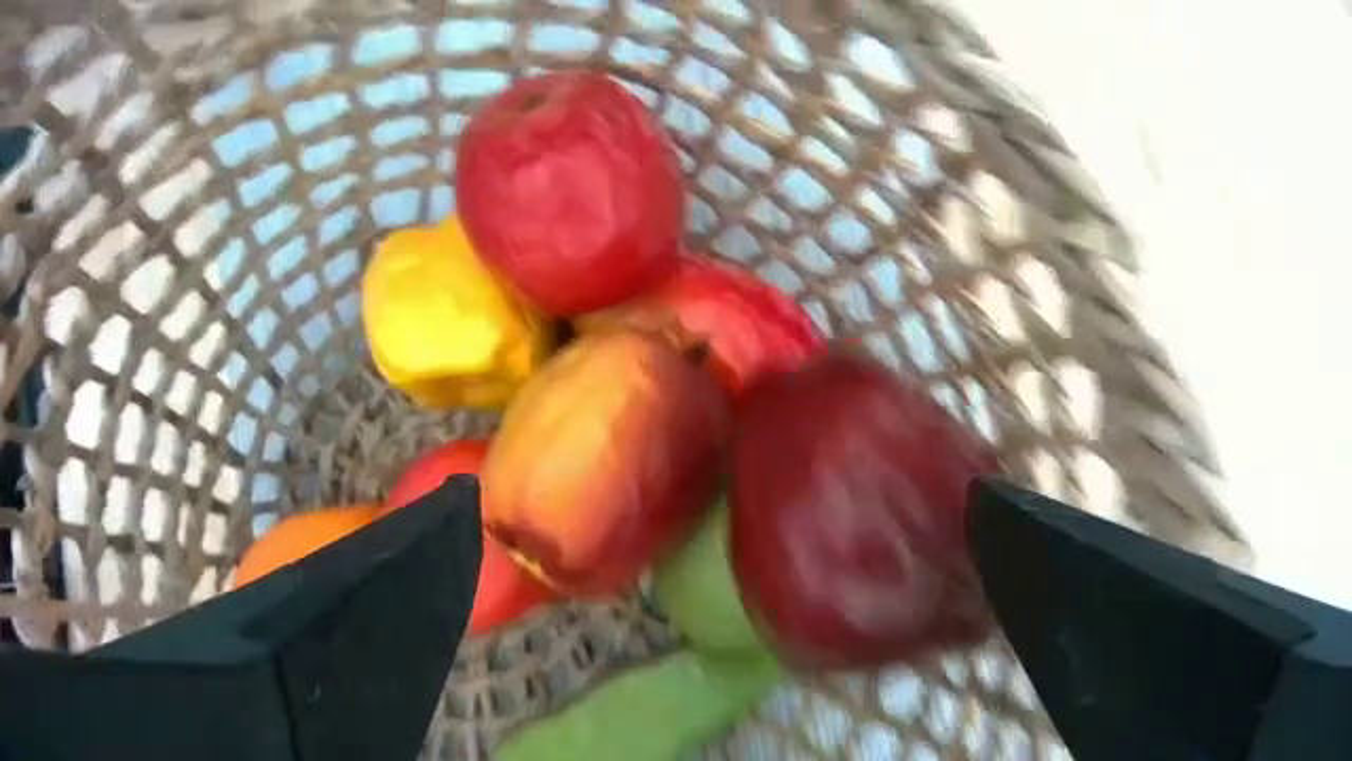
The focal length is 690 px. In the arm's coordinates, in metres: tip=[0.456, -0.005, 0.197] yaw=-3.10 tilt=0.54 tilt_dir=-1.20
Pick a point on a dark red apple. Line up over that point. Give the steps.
Dark red apple: at (848, 508)
Going straight down, the gripper lands at: (757, 499)
Gap right in the picture ≈ 0.018 m
Gap up in the picture ≈ -0.001 m
Picture right, in the arm's axes = (cos(yaw), sin(yaw)) = (cos(-3.10), sin(-3.10)) = (-0.999, -0.042)
Picture up, in the arm's axes = (-sin(yaw), cos(yaw)) = (0.042, -0.999)
Move = gap right * picture right + gap up * picture up = 0.018 * (-0.999, -0.042) + (-0.001) * (0.042, -0.999) = (-0.018, 0.000) m
Target = tip + move = (0.456, -0.005) + (-0.018, 0.000) = (0.438, -0.005) m
Distance to move = sqrt((-0.018)^2 + 0.000^2) = 0.018 m
Lined up to begin with (within 0.02 m)? 0.018 < 0.02, so yes
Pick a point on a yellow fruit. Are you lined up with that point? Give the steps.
Yellow fruit: at (434, 318)
Going straight down, the gripper lands at: (757, 499)
Gap right in the picture ≈ -0.122 m
Gap up in the picture ≈ 0.065 m
Picture right, in the arm's axes = (cos(yaw), sin(yaw)) = (cos(-3.10), sin(-3.10)) = (-0.999, -0.042)
Picture up, in the arm's axes = (-sin(yaw), cos(yaw)) = (0.042, -0.999)
Move = gap right * picture right + gap up * picture up = -0.122 * (-0.999, -0.042) + 0.065 * (0.042, -0.999) = (0.125, -0.060) m
Target = tip + move = (0.456, -0.005) + (0.125, -0.060) = (0.581, -0.065) m
Distance to move = sqrt(0.125^2 + (-0.060)^2) = 0.139 m
Lined up (within 0.02 m)? 0.139 >= 0.02, so no
